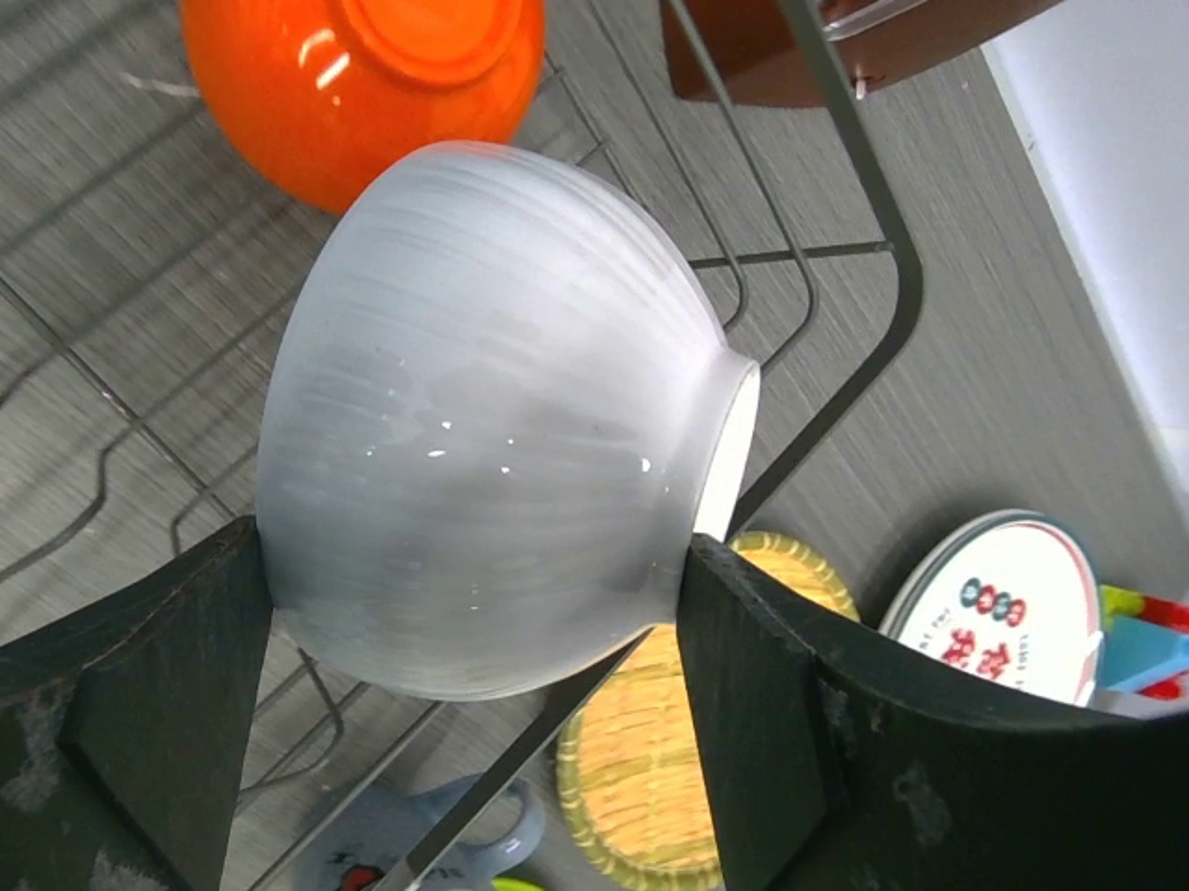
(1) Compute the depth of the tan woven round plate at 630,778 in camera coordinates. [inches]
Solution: Estimated at 15 in.
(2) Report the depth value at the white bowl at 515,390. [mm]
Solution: Roughly 125 mm from the viewpoint.
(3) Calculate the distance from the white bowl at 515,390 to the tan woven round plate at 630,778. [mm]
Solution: Roughly 300 mm in a straight line.
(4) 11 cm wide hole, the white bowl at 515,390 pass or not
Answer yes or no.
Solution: yes
